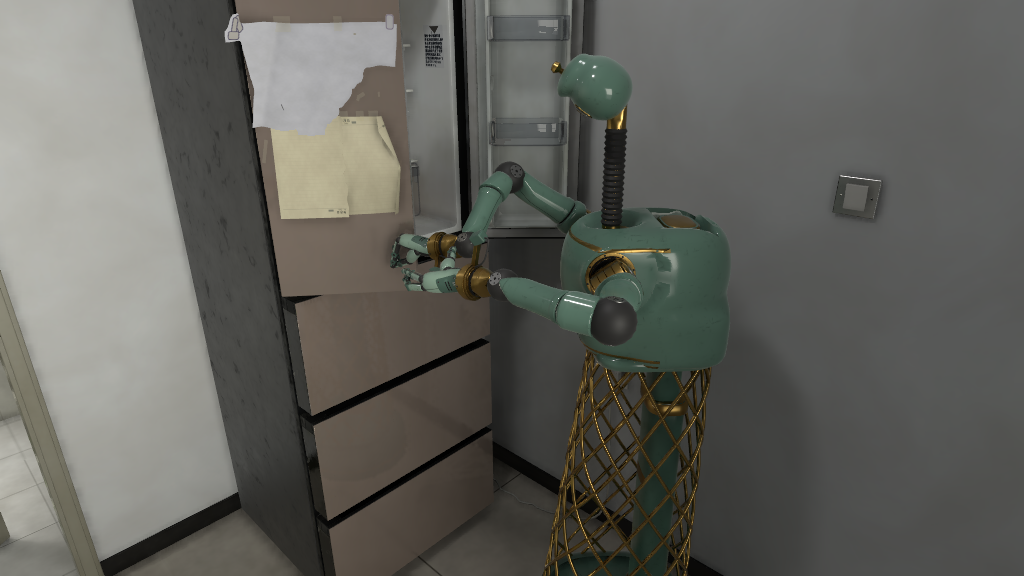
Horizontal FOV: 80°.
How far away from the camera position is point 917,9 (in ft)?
3.907

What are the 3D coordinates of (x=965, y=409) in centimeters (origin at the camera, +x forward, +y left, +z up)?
(132.5, -97.7, -26.2)

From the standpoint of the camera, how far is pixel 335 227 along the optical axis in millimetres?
1385

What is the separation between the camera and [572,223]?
1.433 meters

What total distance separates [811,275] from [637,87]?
65.9cm

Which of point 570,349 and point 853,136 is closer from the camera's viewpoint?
point 853,136

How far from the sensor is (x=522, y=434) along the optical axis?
2.409 meters

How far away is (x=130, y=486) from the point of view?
6.513ft

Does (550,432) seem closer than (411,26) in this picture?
No

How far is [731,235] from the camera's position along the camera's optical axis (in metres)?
1.582

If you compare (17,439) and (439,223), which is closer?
(439,223)

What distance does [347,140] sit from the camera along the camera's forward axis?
131.1cm

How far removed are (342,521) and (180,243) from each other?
98.3 cm

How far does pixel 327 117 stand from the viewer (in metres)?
1.292

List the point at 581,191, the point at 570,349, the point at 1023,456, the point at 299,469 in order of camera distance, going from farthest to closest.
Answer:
the point at 570,349 > the point at 581,191 > the point at 299,469 > the point at 1023,456

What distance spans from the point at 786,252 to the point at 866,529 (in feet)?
2.408

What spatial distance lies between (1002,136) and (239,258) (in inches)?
67.11

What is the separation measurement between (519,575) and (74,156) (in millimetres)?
1796

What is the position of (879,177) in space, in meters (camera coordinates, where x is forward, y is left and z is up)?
(1.315, -0.786, 0.236)

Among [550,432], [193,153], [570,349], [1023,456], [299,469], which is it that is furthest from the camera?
[550,432]

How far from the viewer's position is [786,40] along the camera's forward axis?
136.6 centimetres

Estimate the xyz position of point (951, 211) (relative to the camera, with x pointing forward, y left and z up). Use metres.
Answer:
(1.244, -0.889, 0.155)

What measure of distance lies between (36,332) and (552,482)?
1.721 metres
